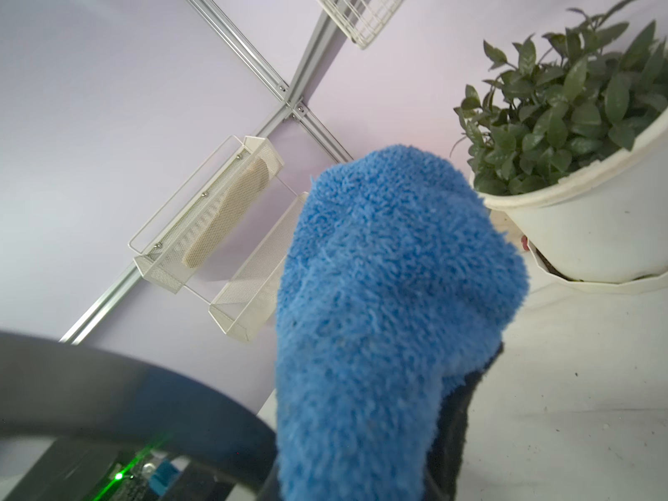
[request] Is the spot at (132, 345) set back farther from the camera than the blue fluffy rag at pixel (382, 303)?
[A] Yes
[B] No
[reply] [A]
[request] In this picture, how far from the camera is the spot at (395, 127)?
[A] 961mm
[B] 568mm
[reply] [B]
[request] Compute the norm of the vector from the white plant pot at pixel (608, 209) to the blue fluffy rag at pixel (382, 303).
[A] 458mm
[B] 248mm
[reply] [B]
